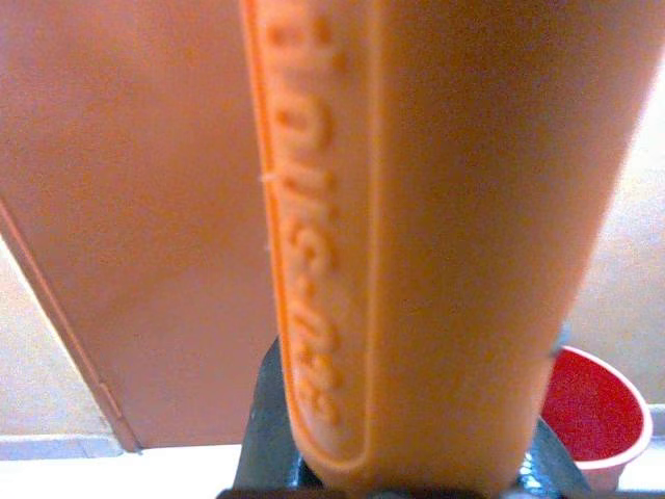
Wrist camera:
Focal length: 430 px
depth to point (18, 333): 0.817 m
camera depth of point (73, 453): 0.950 m
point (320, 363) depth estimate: 0.061 m
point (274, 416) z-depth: 0.073 m
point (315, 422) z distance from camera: 0.067 m
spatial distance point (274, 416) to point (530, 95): 0.062 m
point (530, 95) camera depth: 0.039 m
